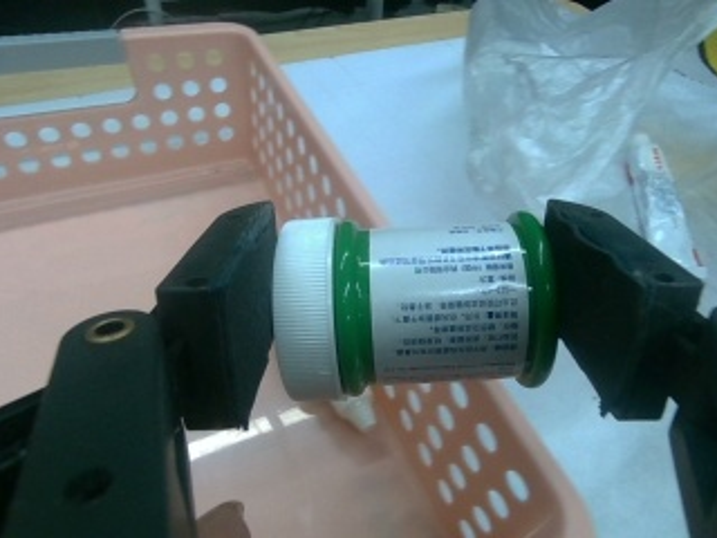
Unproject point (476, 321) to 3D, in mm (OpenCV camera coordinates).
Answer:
(22, 10, 88)

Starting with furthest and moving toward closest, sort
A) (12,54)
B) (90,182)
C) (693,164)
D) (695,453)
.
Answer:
1. (693,164)
2. (90,182)
3. (12,54)
4. (695,453)

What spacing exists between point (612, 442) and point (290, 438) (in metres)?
0.144

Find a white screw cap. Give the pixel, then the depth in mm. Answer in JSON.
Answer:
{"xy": [308, 310], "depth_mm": 87}

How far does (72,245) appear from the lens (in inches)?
10.35

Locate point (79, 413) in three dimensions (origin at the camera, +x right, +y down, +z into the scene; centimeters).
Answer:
(-3.2, 1.7, 5.8)

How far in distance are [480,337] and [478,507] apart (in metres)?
0.093

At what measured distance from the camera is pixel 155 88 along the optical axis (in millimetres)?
268

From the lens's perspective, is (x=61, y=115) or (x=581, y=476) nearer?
(x=581, y=476)

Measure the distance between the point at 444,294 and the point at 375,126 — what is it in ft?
0.964

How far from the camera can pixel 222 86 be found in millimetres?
281

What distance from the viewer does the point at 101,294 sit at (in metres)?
0.244

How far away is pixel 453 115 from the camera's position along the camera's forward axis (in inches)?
14.86

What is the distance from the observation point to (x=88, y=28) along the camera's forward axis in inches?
59.97

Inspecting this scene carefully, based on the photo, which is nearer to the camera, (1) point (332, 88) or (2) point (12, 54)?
(2) point (12, 54)

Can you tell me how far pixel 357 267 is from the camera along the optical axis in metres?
0.090

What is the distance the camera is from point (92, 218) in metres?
0.276

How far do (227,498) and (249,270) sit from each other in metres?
0.138
